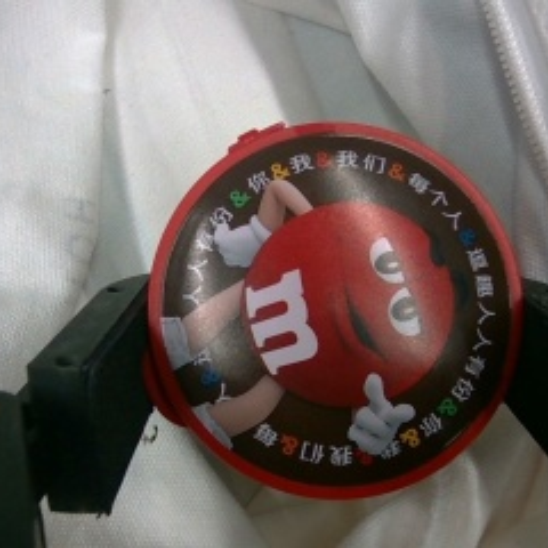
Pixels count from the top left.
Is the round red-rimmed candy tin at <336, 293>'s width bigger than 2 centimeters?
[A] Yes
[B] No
[A] Yes
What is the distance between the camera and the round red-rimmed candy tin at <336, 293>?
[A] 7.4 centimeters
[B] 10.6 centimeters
[A] 7.4 centimeters
